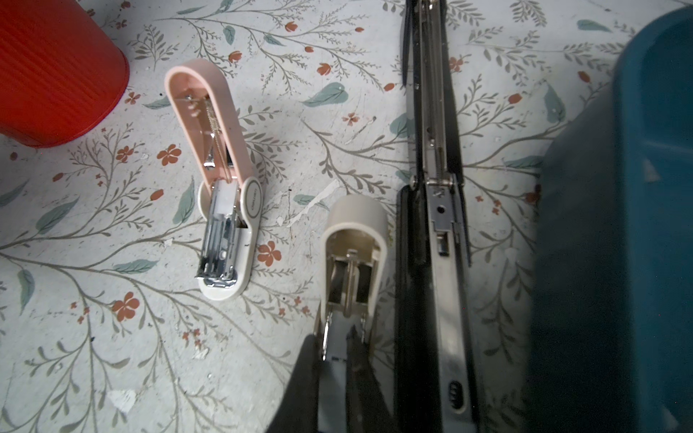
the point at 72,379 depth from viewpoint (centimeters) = 13.2
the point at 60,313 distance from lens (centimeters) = 14.5
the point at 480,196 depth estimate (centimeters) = 14.5
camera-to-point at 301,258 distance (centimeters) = 14.3
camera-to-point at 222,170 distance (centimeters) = 13.3
